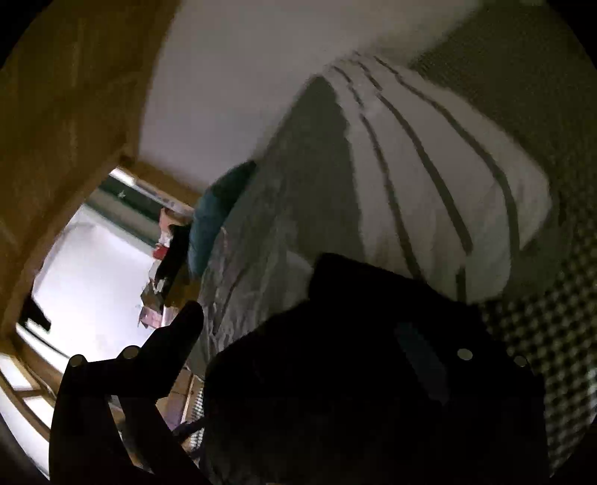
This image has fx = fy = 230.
Let me know the depth of the spot at 420,217. In mm, please.
Answer: approx. 168 mm
More than 800 mm between the camera and the spot at 152,231?
Answer: yes
Which is more close to camera, the spot at 434,166 or the spot at 349,220?
Answer: the spot at 434,166
Judging by depth only, is the spot at 274,181 nearer to the viewer than the spot at 377,125?
Answer: no
Along the viewing direction, how far away is the spot at 264,284? In mm, please.
Answer: approx. 349 mm
What is the true 3D distance from the spot at 420,217 to the spot at 264,284? In mm, please.
Answer: approx. 252 mm
